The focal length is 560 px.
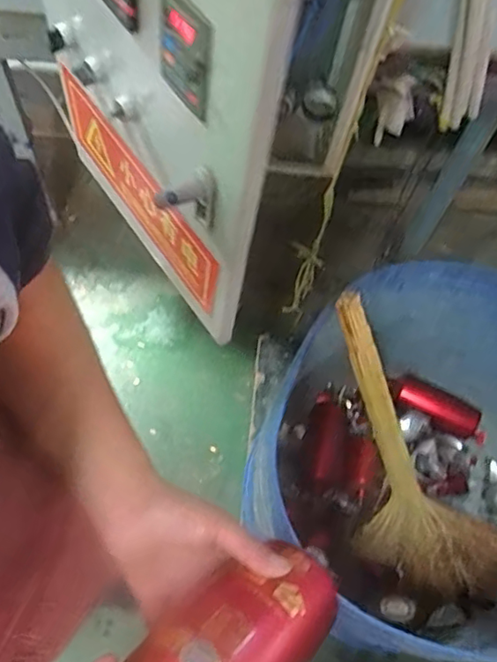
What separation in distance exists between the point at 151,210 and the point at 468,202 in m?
1.140

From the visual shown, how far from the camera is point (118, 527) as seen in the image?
37.3 cm

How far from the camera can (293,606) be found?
0.347 m

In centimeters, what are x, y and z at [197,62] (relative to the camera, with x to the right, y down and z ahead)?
(-4.5, -20.9, 47.9)

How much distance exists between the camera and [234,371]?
138.2 cm

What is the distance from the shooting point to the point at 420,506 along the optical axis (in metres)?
1.012

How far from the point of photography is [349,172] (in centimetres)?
160.7

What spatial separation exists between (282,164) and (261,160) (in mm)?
411

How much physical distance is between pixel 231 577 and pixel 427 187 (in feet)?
4.335

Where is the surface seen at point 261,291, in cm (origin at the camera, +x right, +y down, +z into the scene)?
(2.0, -8.5, 146.4)

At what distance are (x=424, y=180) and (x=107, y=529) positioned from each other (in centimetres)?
134.3

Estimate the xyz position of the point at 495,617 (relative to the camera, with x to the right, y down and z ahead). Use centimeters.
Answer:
(44.4, 53.1, 101.9)

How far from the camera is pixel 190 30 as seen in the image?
46.3cm

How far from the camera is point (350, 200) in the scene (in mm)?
1601

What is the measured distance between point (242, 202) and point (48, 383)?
28.1 centimetres

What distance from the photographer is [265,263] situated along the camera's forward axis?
1.377 meters

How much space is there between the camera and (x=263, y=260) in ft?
4.495
